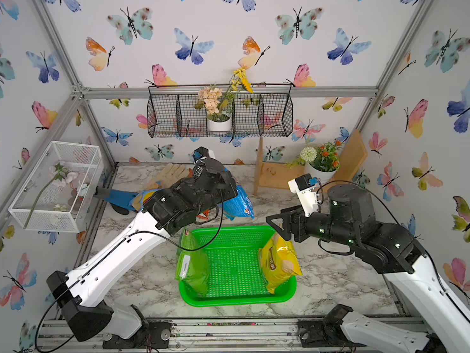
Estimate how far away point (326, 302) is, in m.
0.821
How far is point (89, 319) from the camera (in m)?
0.402
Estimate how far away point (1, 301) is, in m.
0.633
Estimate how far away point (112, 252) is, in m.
0.418
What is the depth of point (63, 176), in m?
0.762
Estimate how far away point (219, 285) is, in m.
0.853
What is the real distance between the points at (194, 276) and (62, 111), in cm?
74.0
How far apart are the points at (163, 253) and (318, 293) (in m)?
0.580
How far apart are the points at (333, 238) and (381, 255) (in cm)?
9.8
